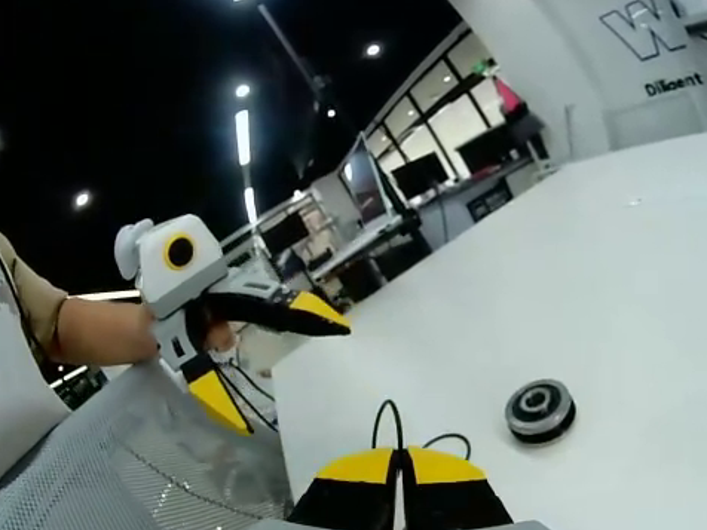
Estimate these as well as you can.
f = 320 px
Let me know the depth of pixel (379,355).
1. 75.5 cm
2. 146.8 cm
3. 38.8 cm
4. 19.9 cm
Answer: 3
How far is pixel (437,349) to the wheel seen at (541,410)?
1. 17.9 cm
2. 12.3 cm
3. 25.9 cm
Answer: 1
The wheel seen at (541,410) is how far from the camera?
1. 8.2 cm
2. 4.8 cm
3. 14.0 cm
Answer: 3
Determine whether pixel (525,462) is located at a distance greater than 9 cm from the camera.
1. Yes
2. No
Answer: 1
how far away is pixel (410,146) from pixel (180,294)
1. 870.4 cm
2. 1684.7 cm
3. 232.3 cm
4. 449.6 cm
Answer: 4
